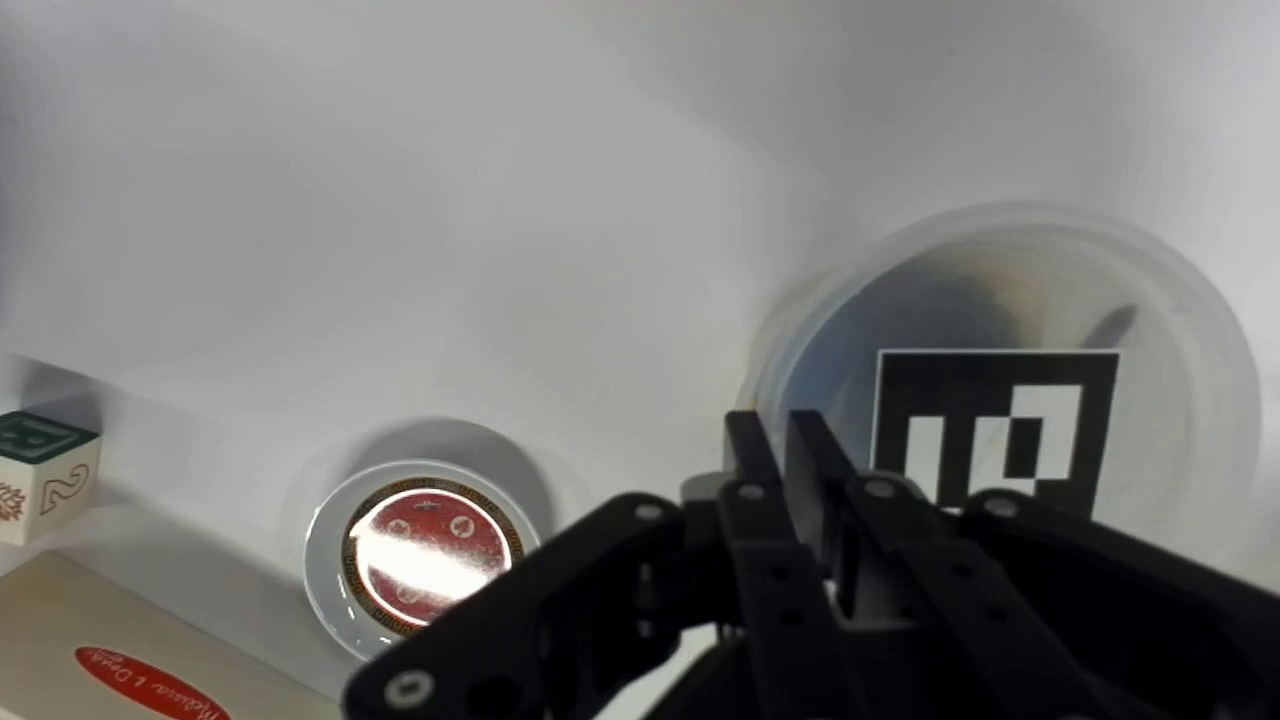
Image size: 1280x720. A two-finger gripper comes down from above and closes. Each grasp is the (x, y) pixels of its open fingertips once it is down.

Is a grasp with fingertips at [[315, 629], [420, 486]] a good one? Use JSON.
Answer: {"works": false, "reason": "slips"}

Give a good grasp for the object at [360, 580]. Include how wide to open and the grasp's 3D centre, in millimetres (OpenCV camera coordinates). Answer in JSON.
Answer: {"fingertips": [[342, 442], [473, 609]], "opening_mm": 80, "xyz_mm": [-86, 60, 270]}

